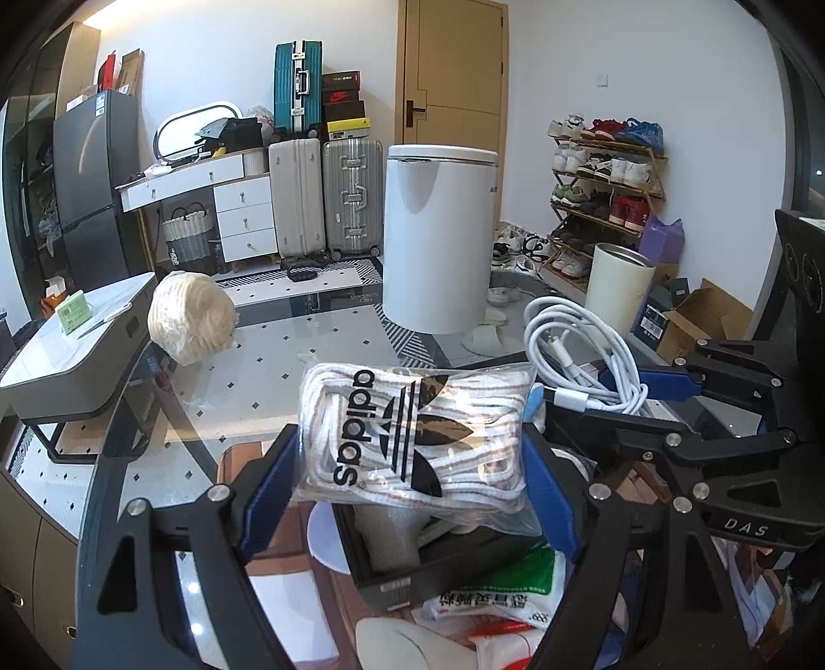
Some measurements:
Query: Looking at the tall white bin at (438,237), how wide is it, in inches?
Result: 5 in
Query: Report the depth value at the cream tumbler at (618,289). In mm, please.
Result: 310 mm
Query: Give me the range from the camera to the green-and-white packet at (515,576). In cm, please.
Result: 14 cm
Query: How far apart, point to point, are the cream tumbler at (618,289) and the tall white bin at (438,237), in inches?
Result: 9 in
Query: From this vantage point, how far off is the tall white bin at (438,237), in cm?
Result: 33 cm
